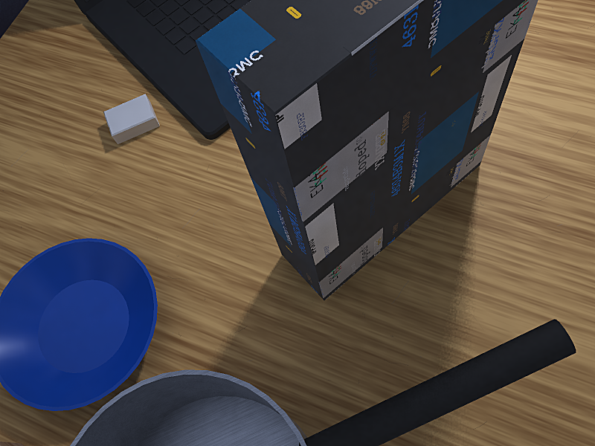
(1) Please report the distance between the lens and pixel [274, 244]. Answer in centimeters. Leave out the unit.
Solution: 50.3
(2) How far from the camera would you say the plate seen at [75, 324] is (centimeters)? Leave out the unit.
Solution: 49.0
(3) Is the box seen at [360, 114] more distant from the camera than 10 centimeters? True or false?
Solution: true
